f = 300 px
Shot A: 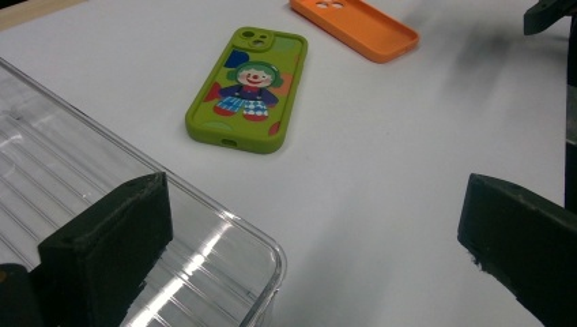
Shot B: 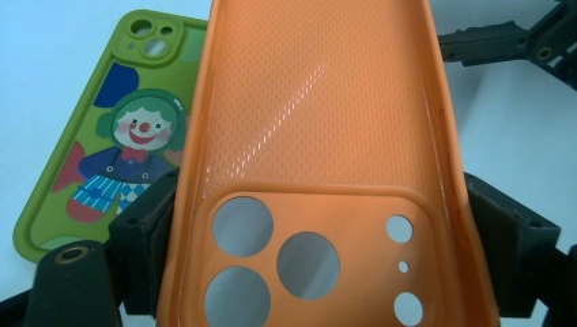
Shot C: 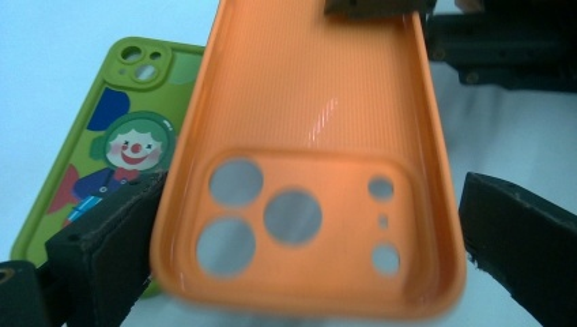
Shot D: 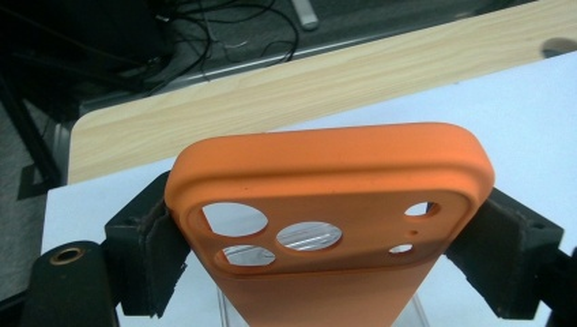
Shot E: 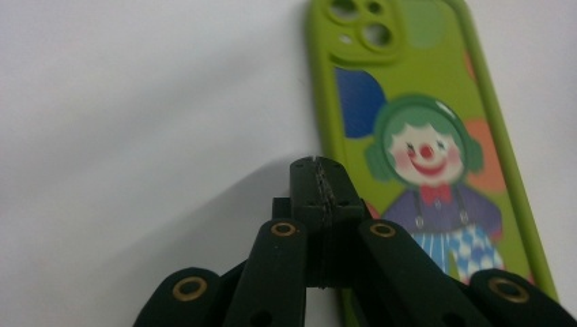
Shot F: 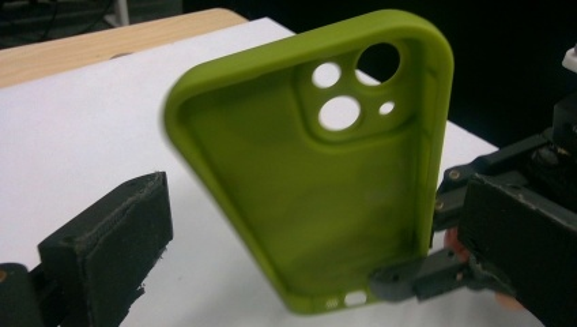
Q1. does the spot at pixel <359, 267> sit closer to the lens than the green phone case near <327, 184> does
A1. no

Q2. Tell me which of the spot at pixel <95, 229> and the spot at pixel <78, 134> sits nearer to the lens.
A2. Closer: the spot at pixel <95, 229>

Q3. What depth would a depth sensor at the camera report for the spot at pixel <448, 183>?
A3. It's 15.9 centimetres away.

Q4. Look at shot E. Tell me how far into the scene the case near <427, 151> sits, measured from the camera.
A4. Estimated at 12.1 centimetres.

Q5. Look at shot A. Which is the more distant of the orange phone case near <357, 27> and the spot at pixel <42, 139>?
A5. Looks like the orange phone case near <357, 27>.

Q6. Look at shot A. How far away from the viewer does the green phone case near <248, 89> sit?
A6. 24.3 centimetres or so.

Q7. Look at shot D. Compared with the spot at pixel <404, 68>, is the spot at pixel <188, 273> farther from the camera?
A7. no

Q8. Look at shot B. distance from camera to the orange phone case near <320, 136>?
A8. That's 8.4 centimetres.

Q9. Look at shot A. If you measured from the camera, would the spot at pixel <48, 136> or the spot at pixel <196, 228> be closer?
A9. The spot at pixel <196, 228> sits closer.

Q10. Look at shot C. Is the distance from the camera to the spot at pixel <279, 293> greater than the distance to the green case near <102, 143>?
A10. no

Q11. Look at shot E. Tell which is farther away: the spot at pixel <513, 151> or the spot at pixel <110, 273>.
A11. The spot at pixel <513, 151> lies farther out.

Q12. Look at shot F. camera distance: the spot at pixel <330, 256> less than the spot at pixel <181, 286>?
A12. yes

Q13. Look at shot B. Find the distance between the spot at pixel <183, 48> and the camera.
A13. Maybe 17.5 centimetres.

